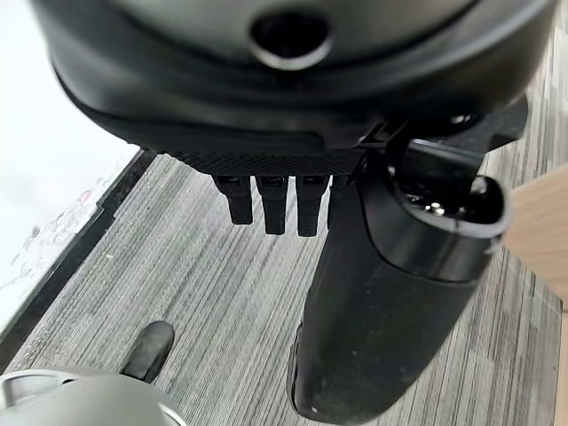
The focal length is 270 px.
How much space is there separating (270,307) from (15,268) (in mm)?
460

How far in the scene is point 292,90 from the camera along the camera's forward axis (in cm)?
4.6

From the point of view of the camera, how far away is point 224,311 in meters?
0.59

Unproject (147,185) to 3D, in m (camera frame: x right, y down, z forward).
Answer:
(-0.342, -0.089, 0.621)

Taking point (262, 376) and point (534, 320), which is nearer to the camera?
point (262, 376)

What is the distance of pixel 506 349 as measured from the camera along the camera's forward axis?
0.74 m

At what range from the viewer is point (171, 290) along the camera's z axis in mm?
575

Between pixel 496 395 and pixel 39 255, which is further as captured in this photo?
pixel 496 395

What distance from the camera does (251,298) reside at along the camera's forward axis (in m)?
0.61

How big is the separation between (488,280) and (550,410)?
14.59 inches

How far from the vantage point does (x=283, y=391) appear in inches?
22.56

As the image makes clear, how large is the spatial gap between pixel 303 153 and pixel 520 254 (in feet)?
3.24

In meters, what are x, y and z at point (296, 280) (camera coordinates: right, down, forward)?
(0.000, 0.136, 0.640)

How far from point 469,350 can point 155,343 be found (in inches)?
29.87

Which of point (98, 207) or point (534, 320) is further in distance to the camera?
point (534, 320)

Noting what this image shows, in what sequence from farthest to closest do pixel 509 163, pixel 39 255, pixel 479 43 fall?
pixel 509 163, pixel 39 255, pixel 479 43

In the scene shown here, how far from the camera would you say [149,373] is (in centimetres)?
50.8

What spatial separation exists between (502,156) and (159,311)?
112.2 cm

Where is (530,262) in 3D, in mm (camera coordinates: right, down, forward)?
(682, 113, 791)

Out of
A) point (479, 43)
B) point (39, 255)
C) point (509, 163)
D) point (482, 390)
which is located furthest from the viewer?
point (509, 163)

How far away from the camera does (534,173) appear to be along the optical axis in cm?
92.8

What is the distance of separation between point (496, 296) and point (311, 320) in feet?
3.00

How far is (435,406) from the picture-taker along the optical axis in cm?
65.2
